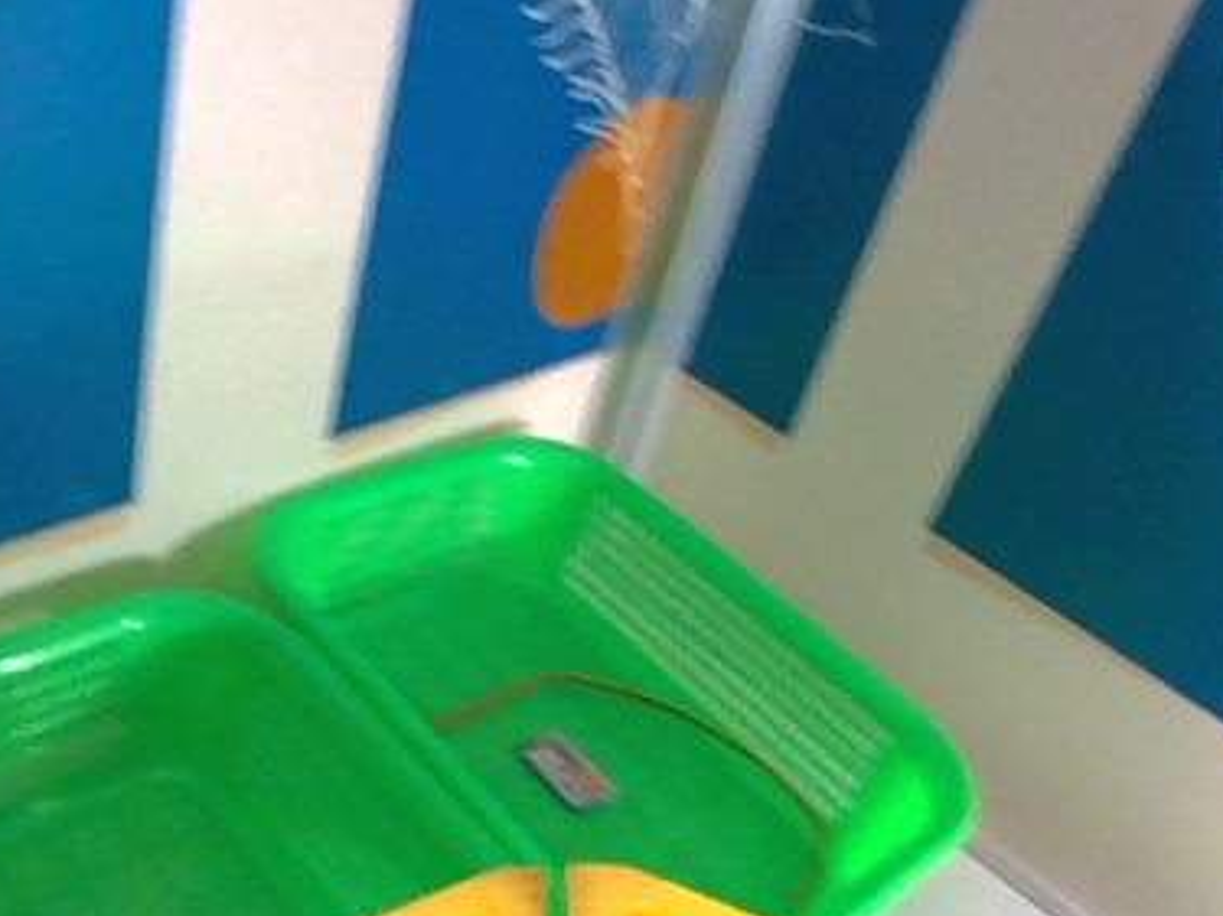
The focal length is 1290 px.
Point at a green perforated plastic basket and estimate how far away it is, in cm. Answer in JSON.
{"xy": [621, 692], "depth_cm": 80.1}
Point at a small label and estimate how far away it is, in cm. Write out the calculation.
Location: (572, 774)
Edges: (535, 740), (597, 802)
Size in the image = sqrt((597 - 535)^2 + (802 - 740)^2) = 88 px
True size ≈ 5.1 cm
Depth = focal length * true size / size in the image = 1290 * 5.1 / 88 = 74.8 cm
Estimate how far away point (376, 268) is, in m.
0.69
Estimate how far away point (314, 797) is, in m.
0.62
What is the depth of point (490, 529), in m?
0.85
